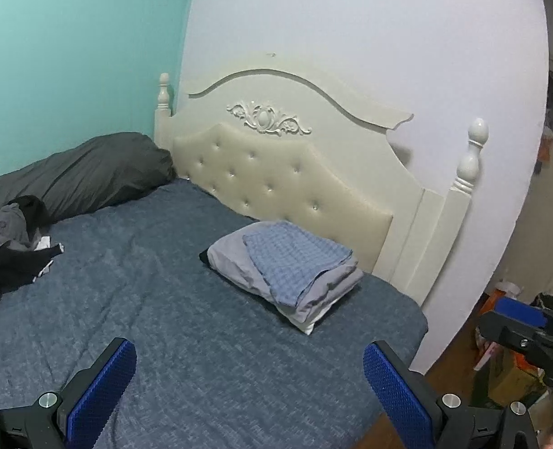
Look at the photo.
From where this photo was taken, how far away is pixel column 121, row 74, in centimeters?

109.6 centimeters

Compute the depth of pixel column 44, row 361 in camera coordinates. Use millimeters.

384 millimeters

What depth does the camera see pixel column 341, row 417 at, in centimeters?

42.4 centimeters

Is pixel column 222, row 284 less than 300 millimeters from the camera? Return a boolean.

false

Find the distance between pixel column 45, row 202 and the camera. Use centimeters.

79.0 centimeters

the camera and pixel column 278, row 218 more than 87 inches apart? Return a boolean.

false

